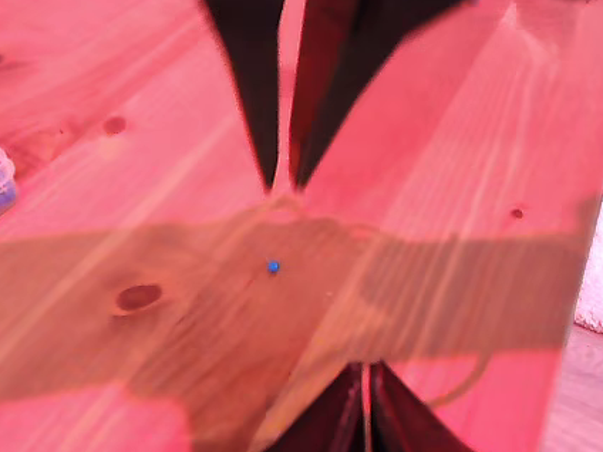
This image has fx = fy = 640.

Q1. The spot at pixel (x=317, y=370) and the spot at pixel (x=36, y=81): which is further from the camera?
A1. spot at pixel (x=36, y=81)

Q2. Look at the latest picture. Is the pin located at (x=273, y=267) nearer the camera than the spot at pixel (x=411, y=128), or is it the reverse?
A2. pin located at (x=273, y=267)

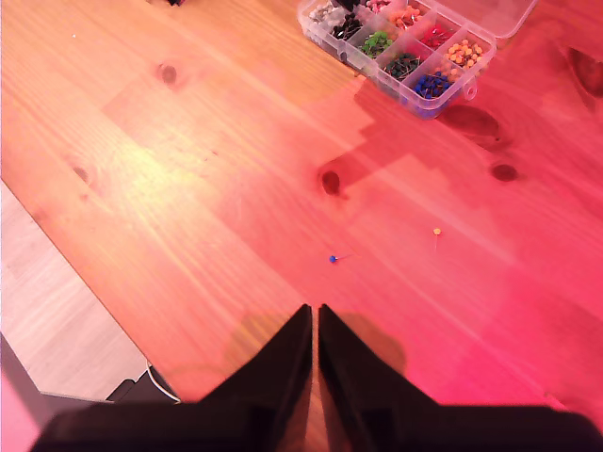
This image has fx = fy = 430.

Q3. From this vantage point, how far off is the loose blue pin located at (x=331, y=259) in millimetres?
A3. 248

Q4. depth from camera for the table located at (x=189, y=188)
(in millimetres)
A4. 286

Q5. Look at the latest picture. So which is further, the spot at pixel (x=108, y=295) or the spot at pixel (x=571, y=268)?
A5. spot at pixel (x=108, y=295)

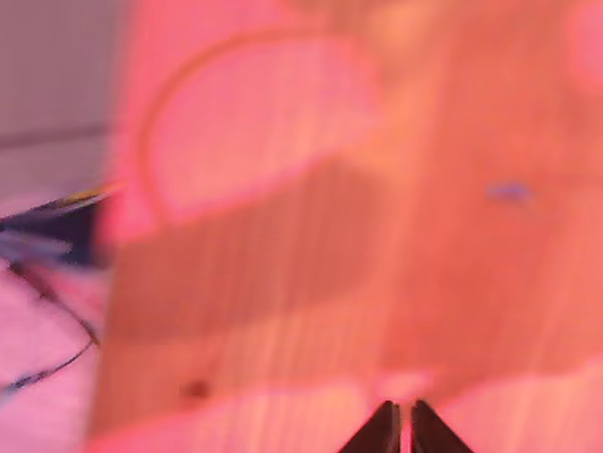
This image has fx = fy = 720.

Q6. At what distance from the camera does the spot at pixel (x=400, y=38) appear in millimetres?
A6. 208

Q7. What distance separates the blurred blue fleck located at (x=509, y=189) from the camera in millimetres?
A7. 206

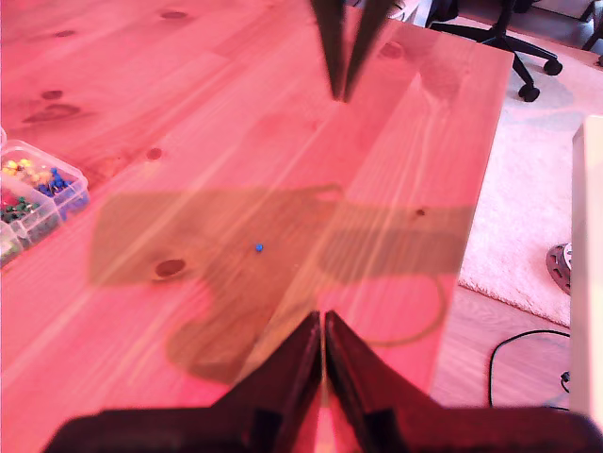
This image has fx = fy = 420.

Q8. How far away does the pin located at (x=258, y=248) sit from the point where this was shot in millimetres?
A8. 252

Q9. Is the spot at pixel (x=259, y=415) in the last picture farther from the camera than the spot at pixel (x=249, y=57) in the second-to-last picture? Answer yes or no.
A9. no

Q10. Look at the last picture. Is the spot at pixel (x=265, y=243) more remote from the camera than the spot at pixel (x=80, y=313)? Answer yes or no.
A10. yes

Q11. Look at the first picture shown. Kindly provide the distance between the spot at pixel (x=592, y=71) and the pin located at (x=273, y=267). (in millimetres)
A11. 244

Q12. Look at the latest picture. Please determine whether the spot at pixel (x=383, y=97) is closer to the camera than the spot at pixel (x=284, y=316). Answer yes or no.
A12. no

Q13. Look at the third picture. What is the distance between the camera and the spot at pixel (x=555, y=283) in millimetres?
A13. 206

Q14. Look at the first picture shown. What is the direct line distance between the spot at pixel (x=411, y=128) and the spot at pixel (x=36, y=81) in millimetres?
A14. 185

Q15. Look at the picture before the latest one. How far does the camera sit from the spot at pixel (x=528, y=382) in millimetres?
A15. 211

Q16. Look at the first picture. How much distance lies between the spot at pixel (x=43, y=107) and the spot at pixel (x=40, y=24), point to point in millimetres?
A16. 73

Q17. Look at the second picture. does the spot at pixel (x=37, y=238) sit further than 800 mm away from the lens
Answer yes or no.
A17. yes

